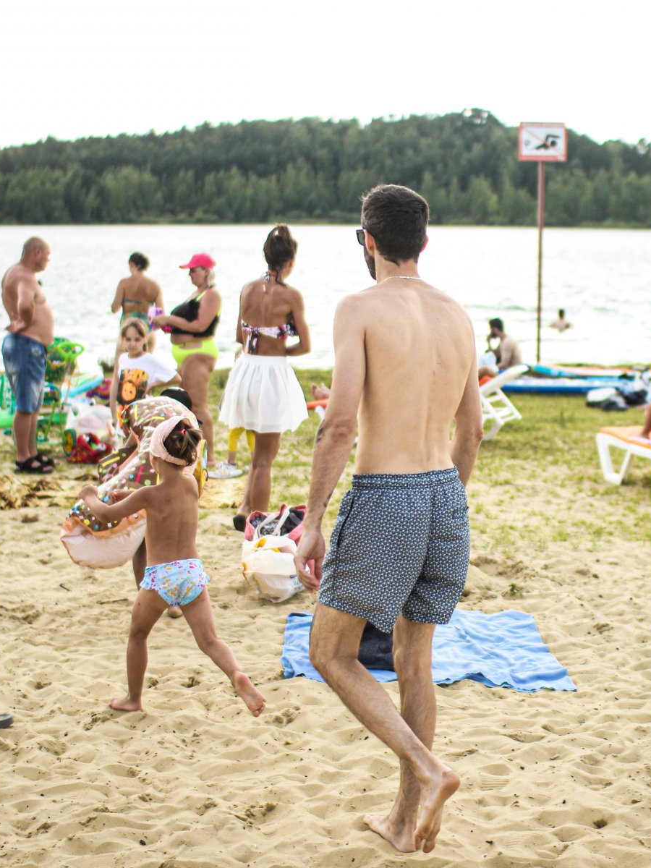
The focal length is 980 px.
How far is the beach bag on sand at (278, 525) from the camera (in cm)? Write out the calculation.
Edges: (245, 521), (302, 523)
Physical size ~ 32.0 cm
Size in the image = sqrt((302 - 245)**2 + (523 - 521)**2) = 57 px
Depth = focal length * physical size / size in the image = 980 * 32.0 / 57 = 550.2 cm
